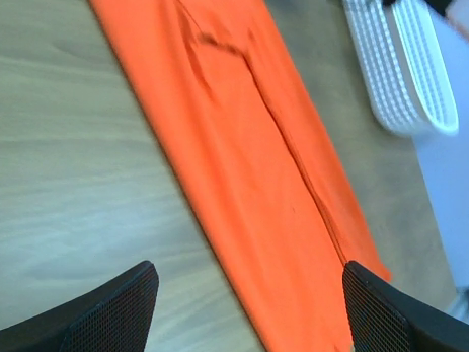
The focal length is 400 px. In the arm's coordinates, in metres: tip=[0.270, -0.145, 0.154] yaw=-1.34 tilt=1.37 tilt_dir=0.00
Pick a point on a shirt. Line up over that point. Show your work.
Shirt: at (241, 154)
Going straight down, the gripper lands at: (80, 308)
Error right in the picture ≈ 0.129 m
Error up in the picture ≈ 0.162 m
Picture right, in the arm's axes = (cos(yaw), sin(yaw)) = (cos(-1.34), sin(-1.34)) = (0.229, -0.973)
Picture up, in the arm's axes = (-sin(yaw), cos(yaw)) = (0.973, 0.229)
Move = error right × picture right + error up × picture up = 0.129 × (0.229, -0.973) + 0.162 × (0.973, 0.229) = (0.187, -0.088) m
Goal = tip + move = (0.270, -0.145) + (0.187, -0.088) = (0.457, -0.233) m
Length of the move = √(0.187² + (-0.088)²) = 0.207 m
Lined up before the move (within 0.02 m)? 0.207 ≥ 0.02, so no
